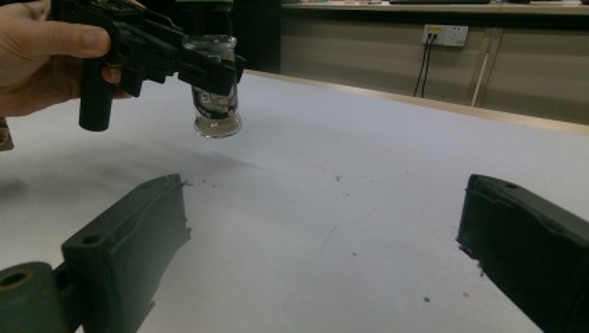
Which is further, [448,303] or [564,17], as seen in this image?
[564,17]

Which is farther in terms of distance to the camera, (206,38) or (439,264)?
(206,38)

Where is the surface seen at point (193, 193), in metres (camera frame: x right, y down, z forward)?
(-0.082, 0.023, 0.248)

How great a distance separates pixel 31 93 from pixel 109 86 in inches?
2.14

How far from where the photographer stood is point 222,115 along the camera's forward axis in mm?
252

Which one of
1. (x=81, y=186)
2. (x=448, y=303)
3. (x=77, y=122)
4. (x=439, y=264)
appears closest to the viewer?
(x=448, y=303)

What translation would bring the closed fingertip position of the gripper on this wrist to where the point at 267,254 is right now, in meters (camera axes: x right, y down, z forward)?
(-0.026, 0.049, 0.077)

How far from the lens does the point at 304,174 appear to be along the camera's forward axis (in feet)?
0.89

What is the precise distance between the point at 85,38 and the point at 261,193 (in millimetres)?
160

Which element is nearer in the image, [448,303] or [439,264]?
[448,303]

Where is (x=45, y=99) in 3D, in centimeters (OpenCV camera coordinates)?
(-20.4, -5.5, 24.5)

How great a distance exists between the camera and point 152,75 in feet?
0.81

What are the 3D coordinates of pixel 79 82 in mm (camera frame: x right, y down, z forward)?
(-183, -72, 256)

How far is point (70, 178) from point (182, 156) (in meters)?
0.10

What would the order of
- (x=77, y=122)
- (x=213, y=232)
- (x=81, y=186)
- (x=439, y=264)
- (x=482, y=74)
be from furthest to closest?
1. (x=482, y=74)
2. (x=77, y=122)
3. (x=81, y=186)
4. (x=213, y=232)
5. (x=439, y=264)

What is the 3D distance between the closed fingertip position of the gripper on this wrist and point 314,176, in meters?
0.15

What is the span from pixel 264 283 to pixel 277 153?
157 mm

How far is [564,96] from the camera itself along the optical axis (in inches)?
46.34

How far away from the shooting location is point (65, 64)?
0.811 feet

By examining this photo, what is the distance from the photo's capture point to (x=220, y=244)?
0.20 metres

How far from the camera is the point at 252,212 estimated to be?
225mm

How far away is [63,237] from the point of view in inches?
8.12

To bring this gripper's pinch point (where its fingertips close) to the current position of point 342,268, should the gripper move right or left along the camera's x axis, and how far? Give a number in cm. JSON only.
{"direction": "right", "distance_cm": 2.0}

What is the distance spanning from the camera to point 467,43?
126.8 centimetres

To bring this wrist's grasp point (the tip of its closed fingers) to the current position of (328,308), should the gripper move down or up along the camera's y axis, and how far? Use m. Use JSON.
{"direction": "down", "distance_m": 0.068}

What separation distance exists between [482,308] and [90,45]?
0.28 metres

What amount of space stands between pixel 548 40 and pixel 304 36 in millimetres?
1031
